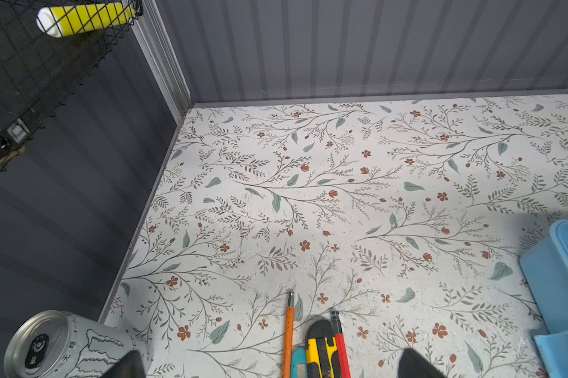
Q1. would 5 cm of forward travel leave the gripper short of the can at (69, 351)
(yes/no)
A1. yes

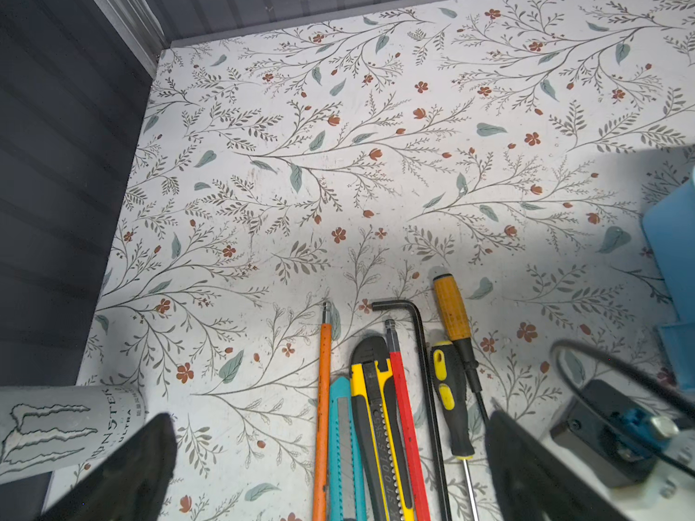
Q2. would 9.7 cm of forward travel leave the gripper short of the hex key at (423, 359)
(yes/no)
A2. yes

